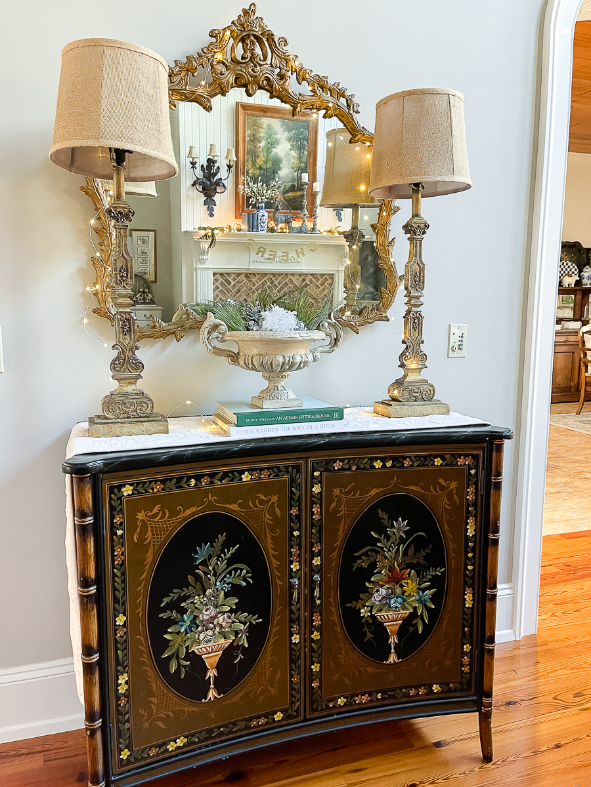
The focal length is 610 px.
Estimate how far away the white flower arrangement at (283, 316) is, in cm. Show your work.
Edges: (261, 325), (305, 325)
Real span: about 12.5 cm
Apparent span = 305 - 261 = 44 px
Distance = focal length * real span / apparent span = 610 * 12.5 / 44 = 173.3 cm
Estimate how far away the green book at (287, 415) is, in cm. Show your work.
Edges: (217, 413), (343, 407)
Real span: about 33.7 cm
Apparent span = sqrt((343 - 217)^2 + (413 - 407)^2) = 126 px
Distance = focal length * real span / apparent span = 610 * 33.7 / 126 = 163.2 cm
